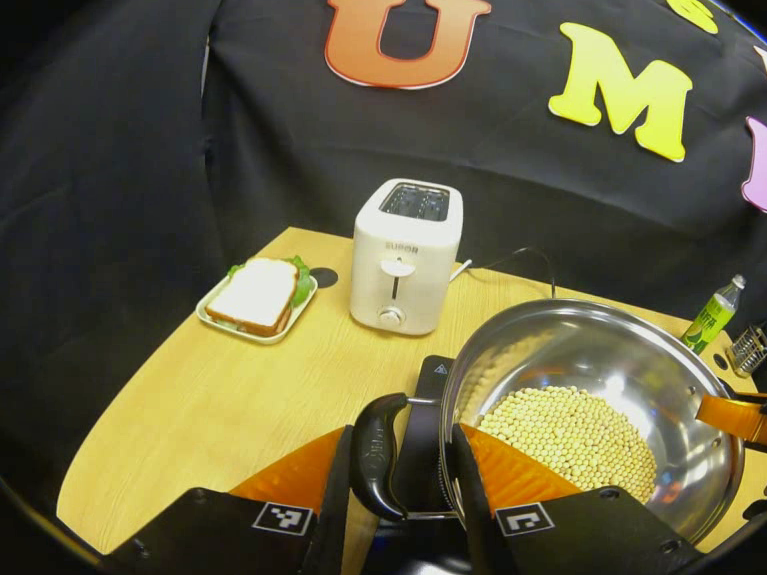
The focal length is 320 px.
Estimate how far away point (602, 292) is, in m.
0.689
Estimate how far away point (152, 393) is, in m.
0.250
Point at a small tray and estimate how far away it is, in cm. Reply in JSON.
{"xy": [222, 325], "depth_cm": 34.4}
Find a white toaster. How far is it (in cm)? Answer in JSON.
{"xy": [409, 220], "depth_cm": 34.7}
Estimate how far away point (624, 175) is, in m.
0.530
